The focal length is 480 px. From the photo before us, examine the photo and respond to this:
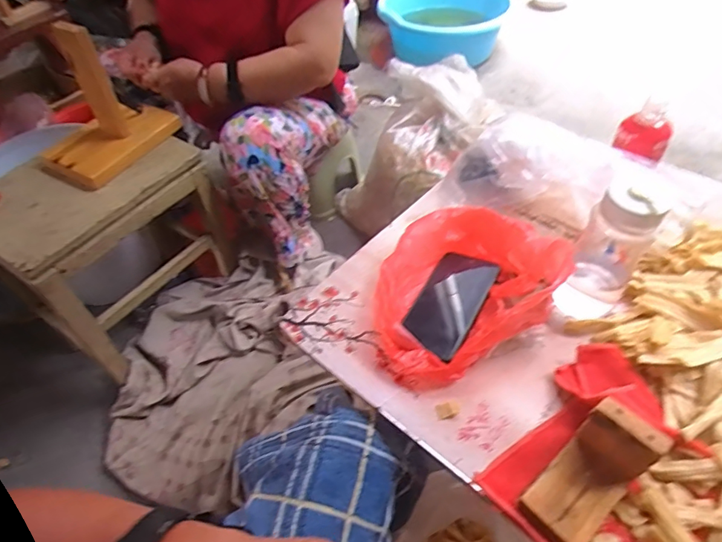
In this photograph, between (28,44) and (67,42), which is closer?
(67,42)

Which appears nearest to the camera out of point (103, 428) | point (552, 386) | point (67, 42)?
point (552, 386)

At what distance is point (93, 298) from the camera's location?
1236mm

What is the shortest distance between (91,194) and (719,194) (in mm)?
1004

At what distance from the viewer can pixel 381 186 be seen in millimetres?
1251

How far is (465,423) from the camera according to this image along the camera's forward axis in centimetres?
51.5

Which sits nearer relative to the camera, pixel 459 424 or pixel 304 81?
pixel 459 424

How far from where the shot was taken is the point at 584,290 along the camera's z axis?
23.13 inches

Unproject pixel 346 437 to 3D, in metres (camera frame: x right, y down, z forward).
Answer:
(-0.015, 0.179, 0.521)

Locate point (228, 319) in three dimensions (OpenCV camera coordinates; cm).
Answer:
(-29.8, 10.9, 108.5)

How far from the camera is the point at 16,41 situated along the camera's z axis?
58.24 inches

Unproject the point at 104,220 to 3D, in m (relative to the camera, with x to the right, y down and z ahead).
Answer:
(-0.421, -0.083, 0.792)

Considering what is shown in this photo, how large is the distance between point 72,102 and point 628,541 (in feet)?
5.14

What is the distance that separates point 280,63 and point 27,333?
89.3 centimetres

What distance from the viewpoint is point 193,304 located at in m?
1.11

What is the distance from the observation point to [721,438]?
1.517ft

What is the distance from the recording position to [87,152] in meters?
0.87

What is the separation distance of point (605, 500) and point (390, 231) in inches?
16.77

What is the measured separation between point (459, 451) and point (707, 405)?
253 millimetres

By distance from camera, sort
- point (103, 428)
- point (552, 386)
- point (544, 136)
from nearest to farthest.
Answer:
1. point (552, 386)
2. point (544, 136)
3. point (103, 428)

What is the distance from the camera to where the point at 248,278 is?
113.0cm

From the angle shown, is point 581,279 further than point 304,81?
No

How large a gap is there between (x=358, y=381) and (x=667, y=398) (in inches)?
12.85
